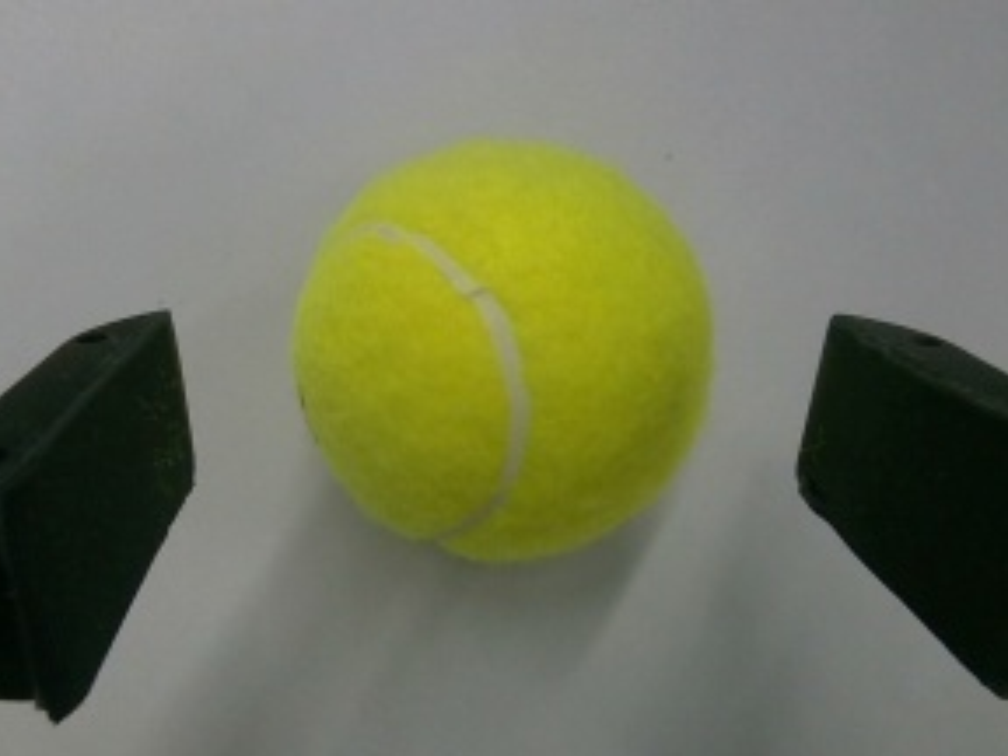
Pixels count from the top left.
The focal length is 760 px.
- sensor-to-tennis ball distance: 4 inches.
